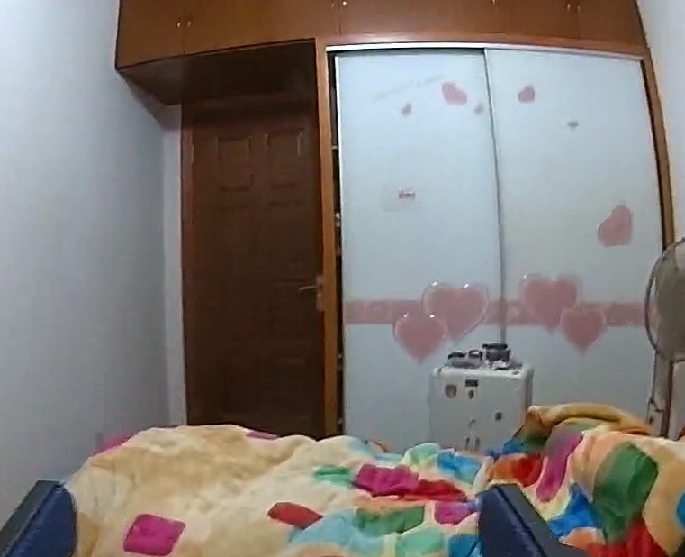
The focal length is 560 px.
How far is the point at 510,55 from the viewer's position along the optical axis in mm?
2293

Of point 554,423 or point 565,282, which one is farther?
point 565,282

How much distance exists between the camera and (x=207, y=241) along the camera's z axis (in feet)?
10.027

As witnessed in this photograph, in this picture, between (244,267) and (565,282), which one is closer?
(565,282)

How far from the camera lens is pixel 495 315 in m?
2.267

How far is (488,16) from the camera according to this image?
89.79 inches

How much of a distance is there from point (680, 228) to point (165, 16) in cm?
256.7

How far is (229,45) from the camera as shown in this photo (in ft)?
7.904

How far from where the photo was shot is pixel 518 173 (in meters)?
2.278

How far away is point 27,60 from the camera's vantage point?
1768 millimetres

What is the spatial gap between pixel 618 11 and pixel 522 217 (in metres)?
1.186

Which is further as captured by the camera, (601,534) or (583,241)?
(583,241)

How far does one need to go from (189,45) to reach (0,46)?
3.271 feet

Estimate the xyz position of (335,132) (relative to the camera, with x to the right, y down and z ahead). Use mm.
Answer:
(-22, -639, 2380)

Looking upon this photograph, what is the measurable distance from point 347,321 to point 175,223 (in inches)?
51.17

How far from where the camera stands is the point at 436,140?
233.7cm

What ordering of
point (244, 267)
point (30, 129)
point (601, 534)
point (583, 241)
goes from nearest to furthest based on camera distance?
point (601, 534) < point (30, 129) < point (583, 241) < point (244, 267)

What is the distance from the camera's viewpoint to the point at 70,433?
2002 millimetres

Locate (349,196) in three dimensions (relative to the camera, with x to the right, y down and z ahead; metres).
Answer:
(0.034, -0.350, 2.383)

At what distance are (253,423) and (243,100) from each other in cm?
182.5

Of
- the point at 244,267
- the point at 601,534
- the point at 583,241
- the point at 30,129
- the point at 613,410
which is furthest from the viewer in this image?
the point at 244,267

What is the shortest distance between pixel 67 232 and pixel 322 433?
1653 mm

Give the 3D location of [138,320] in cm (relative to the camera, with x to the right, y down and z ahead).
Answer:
(-103.5, 20.1, 269.7)
